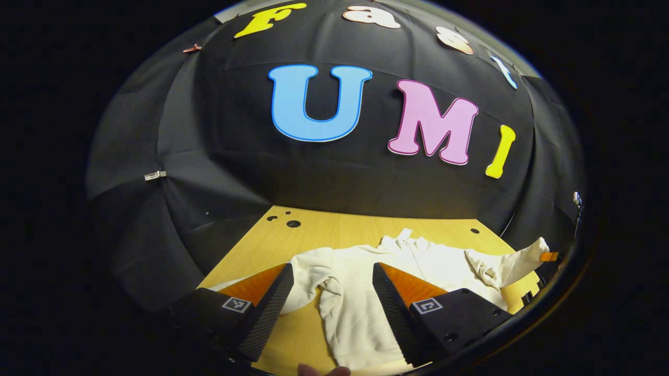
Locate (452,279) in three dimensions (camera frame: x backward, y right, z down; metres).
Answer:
(-0.312, 0.327, 0.273)

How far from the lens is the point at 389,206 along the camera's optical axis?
66.5 cm

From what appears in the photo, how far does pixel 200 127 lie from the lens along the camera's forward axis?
1.567 feet

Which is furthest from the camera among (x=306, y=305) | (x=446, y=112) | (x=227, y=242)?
(x=227, y=242)

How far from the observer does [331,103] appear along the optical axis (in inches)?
18.04

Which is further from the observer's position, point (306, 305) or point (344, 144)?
point (344, 144)

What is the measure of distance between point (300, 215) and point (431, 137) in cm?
61.1

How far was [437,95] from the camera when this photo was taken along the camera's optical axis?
0.397 m

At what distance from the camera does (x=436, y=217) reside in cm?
68.2

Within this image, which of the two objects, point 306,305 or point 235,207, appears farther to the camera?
point 235,207

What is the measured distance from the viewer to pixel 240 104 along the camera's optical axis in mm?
453

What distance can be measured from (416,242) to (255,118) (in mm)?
736

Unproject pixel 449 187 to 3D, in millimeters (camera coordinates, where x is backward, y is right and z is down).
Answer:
(-587, 489, -25)

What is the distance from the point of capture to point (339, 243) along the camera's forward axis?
508 millimetres

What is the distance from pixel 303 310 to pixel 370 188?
51.1 centimetres

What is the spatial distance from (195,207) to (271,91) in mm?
588

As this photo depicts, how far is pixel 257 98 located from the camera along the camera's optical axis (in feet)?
1.461

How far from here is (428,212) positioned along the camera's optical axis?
0.671 meters

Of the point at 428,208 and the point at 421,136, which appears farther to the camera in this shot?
the point at 428,208

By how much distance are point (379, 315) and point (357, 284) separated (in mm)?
106

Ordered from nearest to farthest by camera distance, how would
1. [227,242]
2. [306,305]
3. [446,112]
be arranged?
[306,305] → [446,112] → [227,242]

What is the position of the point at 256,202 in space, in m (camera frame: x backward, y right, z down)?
(-0.692, -0.348, 0.050)

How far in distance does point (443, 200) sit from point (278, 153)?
71.3 centimetres
